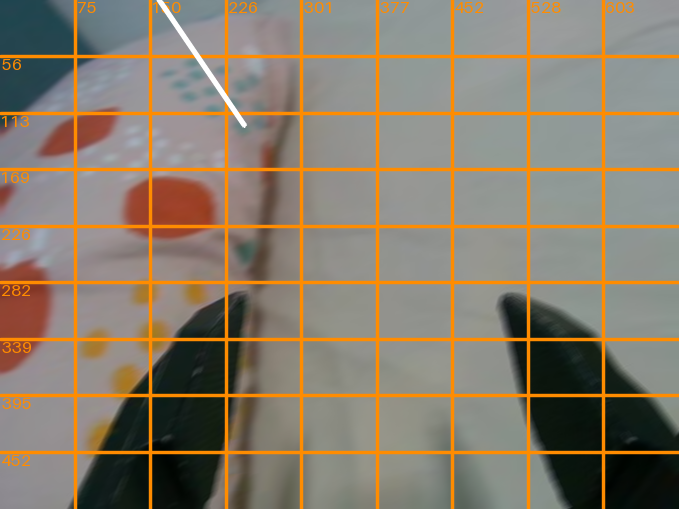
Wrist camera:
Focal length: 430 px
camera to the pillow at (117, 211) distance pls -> Roughly 25.8 centimeters.
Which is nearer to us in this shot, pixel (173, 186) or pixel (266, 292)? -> Pixel (173, 186).
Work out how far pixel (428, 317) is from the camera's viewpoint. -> Roughly 27.1 centimeters.
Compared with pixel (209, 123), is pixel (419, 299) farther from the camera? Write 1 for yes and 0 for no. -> 0
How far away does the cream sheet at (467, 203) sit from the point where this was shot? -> Roughly 32.6 centimeters.
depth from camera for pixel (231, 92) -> Roughly 40.5 centimeters.
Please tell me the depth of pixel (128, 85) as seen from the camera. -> Roughly 35.9 centimeters.
